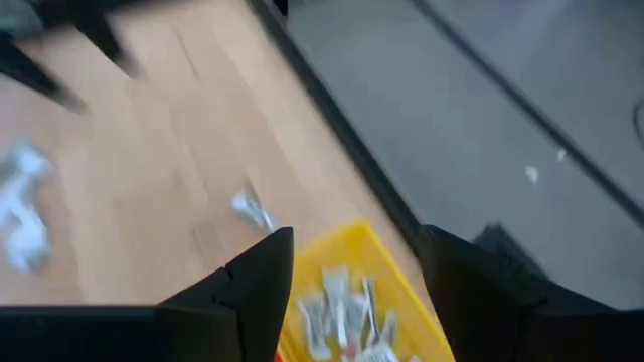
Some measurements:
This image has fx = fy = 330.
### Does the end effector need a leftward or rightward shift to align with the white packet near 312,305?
To reach the white packet near 312,305, the hand has to go left.

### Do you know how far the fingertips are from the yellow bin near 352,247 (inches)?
Measured at the fingertips, my distance to the yellow bin near 352,247 is 8 inches.

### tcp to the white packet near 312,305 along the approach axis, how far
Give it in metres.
Looking down the gripper's axis, the fingertips are behind the white packet near 312,305 by 0.14 metres.

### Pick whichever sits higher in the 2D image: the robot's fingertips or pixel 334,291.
In the 2D image, the robot's fingertips appear higher than pixel 334,291.

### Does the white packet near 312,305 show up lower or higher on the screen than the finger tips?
In the image, the white packet near 312,305 appears lower than the finger tips.

